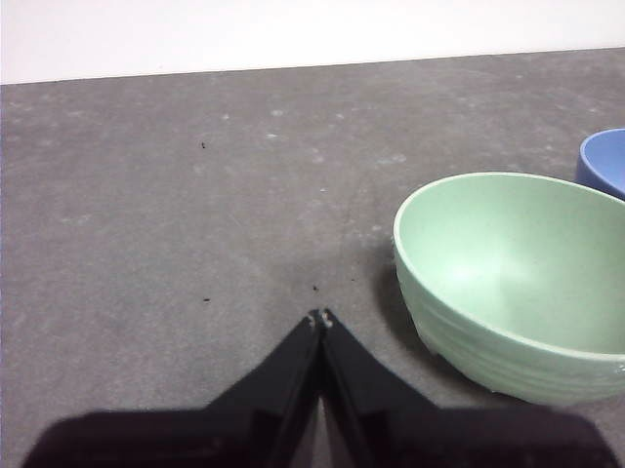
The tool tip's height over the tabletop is 11.2 centimetres.
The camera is 21.3 centimetres above the tabletop.
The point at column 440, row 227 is 4.7 centimetres above the tabletop.
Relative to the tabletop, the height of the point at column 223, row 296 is 0.0 centimetres.
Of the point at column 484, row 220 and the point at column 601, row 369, the point at column 601, row 369 is higher.
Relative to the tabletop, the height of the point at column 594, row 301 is 2.6 centimetres.
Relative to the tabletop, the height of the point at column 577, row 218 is 5.7 centimetres.
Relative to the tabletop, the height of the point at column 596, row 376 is 6.5 centimetres.
